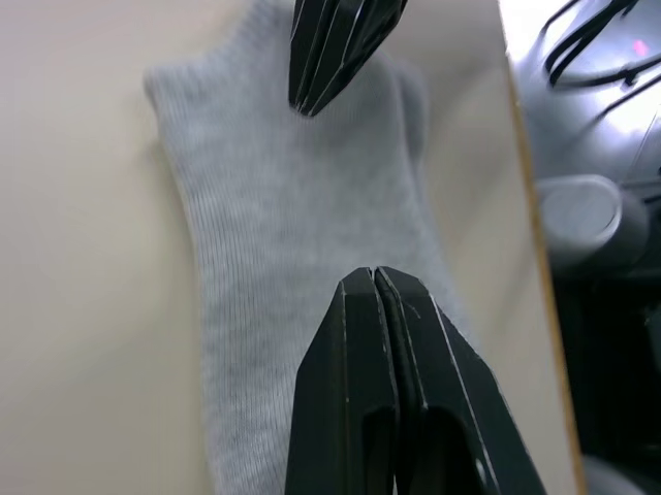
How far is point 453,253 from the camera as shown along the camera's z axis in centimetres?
14.2

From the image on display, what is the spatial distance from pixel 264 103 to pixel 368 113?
38mm

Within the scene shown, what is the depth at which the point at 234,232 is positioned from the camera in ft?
0.392

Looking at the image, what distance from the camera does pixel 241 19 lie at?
15.5 centimetres

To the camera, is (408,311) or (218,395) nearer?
(408,311)

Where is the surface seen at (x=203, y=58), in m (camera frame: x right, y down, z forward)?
(-0.045, -0.067, 0.143)

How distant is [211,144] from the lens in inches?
5.08

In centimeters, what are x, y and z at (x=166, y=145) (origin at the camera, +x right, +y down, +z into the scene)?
(-5.1, -3.1, 12.5)

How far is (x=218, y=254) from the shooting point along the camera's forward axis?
0.377 ft

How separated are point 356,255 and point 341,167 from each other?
32 mm

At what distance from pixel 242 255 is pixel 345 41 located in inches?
2.74

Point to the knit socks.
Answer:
(300,228)

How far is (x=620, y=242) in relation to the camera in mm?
328

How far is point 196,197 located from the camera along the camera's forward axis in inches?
4.73

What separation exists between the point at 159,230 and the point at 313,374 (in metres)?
0.074

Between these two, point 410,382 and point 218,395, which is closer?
point 410,382

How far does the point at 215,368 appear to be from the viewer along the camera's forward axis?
0.102m

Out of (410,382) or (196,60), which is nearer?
(410,382)
